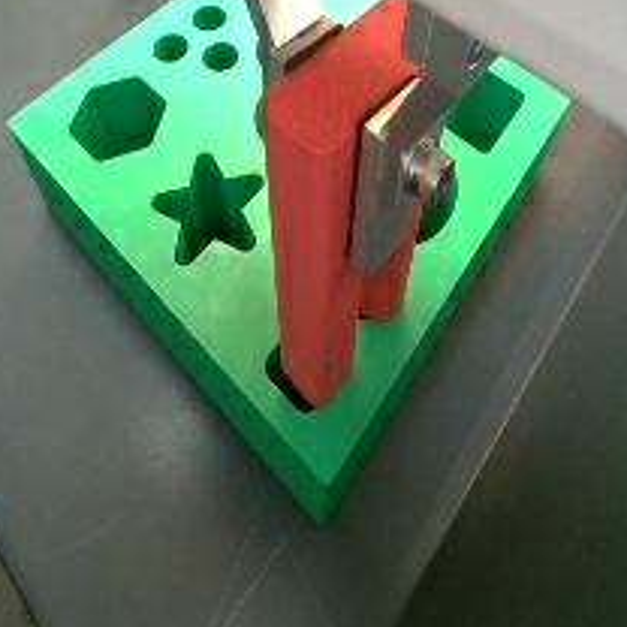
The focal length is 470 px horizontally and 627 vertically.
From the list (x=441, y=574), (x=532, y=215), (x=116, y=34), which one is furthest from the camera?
(x=116, y=34)

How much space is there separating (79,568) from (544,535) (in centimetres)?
19.3

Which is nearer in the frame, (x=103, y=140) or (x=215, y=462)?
(x=215, y=462)

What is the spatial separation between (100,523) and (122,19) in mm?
305

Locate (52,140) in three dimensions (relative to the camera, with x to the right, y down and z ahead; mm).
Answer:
(-140, -70, 249)

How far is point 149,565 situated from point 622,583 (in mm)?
182

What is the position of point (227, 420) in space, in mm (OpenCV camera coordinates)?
(-44, 41, 242)

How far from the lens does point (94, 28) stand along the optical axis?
14.64 inches

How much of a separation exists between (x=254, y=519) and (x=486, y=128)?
0.761 feet

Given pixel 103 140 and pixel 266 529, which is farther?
pixel 103 140

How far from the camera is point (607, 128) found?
0.346 metres

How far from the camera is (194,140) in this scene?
25.3cm

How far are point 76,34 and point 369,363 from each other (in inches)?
12.80

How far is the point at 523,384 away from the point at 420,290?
0.274ft

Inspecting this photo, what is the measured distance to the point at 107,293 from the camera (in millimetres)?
270

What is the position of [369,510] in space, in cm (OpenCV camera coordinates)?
(2.7, 7.1, 22.6)

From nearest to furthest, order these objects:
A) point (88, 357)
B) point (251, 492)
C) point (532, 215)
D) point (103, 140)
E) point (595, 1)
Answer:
point (595, 1)
point (251, 492)
point (88, 357)
point (103, 140)
point (532, 215)

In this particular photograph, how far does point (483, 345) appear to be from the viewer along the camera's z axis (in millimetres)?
266

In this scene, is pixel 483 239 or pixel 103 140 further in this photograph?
pixel 103 140

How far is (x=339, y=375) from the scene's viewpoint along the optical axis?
0.613 feet

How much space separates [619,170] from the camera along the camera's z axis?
0.328 m

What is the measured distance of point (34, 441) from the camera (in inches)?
9.20

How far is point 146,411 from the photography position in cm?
24.2
